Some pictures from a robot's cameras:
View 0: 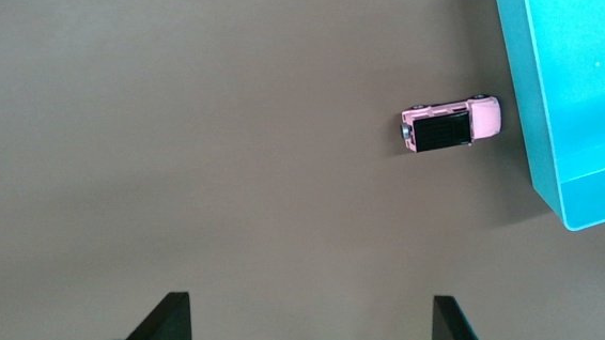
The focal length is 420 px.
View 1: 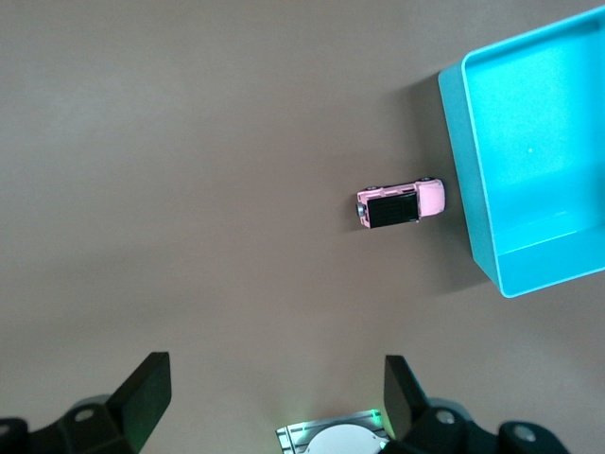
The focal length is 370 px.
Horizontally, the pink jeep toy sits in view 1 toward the right.
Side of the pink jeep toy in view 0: right.
